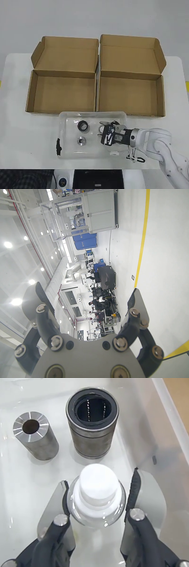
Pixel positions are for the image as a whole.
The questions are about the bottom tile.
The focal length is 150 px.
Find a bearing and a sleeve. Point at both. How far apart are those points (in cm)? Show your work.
Bearing: pixel (92, 425), depth ≈ 13.9 cm
Sleeve: pixel (36, 436), depth ≈ 15.5 cm
Gap across the image ≈ 6.0 cm
Depth gap = 15.5 − 13.9 = 1.6 cm
Total distance = √(gap across the image² + depth gap²) = √(6.0² + 1.6²) = 6.2 cm
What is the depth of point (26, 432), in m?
0.163
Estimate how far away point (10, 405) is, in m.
0.217
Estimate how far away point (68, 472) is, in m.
0.202
